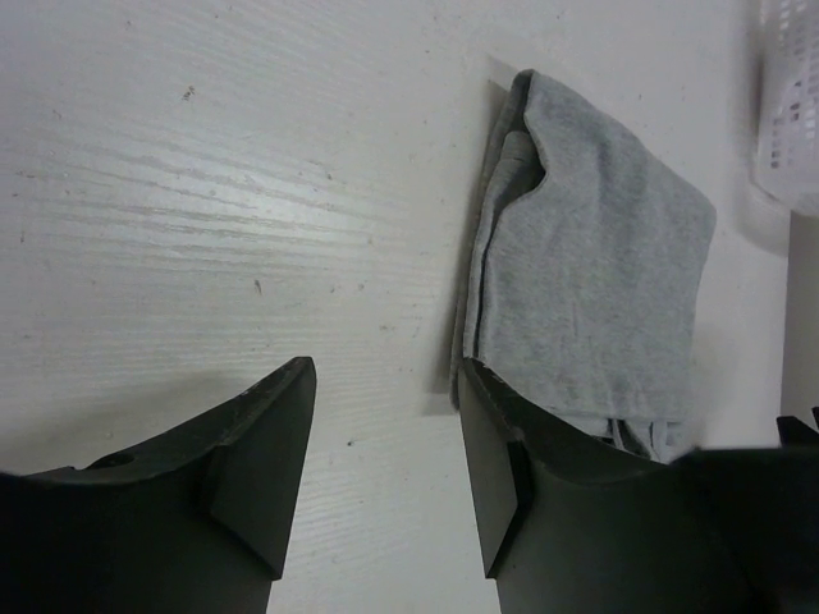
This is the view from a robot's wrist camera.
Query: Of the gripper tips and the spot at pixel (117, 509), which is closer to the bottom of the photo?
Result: the spot at pixel (117, 509)
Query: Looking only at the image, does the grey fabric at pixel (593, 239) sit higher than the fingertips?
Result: yes
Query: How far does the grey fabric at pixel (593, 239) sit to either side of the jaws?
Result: right 11 centimeters
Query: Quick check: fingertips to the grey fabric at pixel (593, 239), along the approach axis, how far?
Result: 13 centimeters
